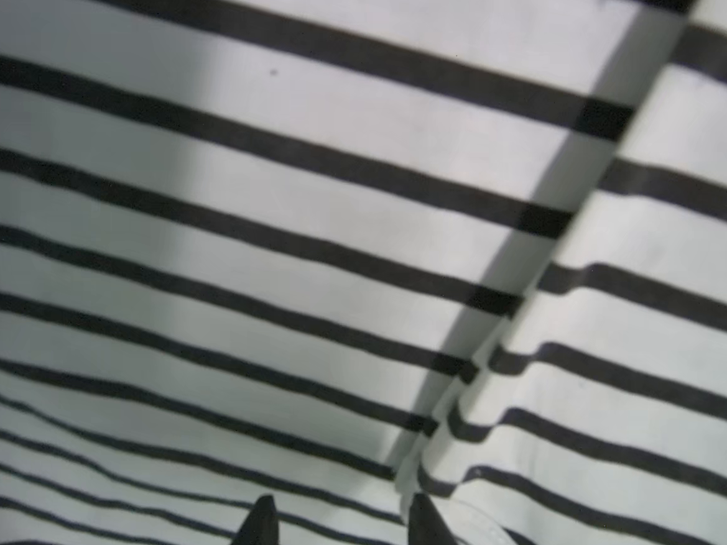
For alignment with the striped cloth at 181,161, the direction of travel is left.
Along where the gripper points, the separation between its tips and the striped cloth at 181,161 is 1 in.
